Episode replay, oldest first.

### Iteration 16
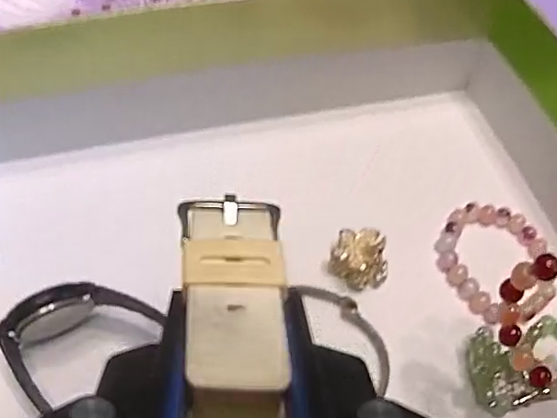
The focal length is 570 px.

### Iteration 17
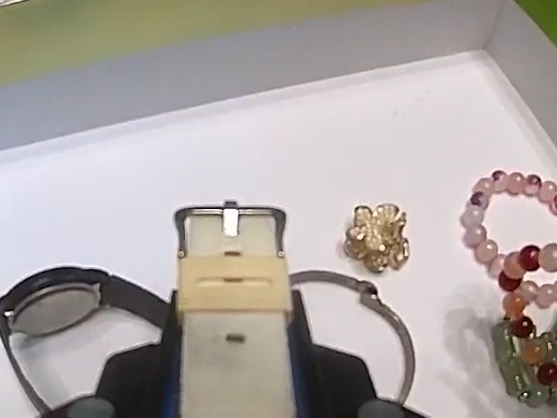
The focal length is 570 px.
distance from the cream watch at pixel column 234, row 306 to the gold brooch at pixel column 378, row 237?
The distance is about 97 mm.

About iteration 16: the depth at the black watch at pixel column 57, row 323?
188 mm, roughly.

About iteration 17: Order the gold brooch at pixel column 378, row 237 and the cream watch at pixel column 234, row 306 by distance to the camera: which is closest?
The cream watch is closer.

